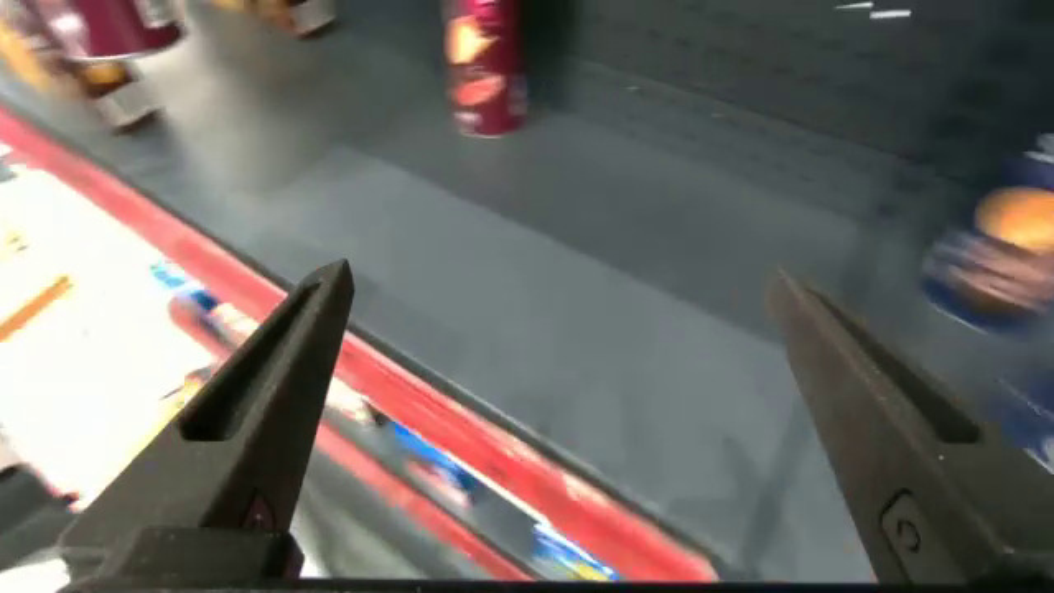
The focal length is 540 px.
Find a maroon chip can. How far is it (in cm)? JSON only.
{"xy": [485, 66], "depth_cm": 42.0}
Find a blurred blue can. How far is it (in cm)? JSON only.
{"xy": [988, 270], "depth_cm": 33.8}
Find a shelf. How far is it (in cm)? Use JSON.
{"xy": [626, 214], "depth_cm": 38.9}
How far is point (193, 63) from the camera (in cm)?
51.6
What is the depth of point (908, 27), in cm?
31.0
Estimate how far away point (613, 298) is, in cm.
34.9
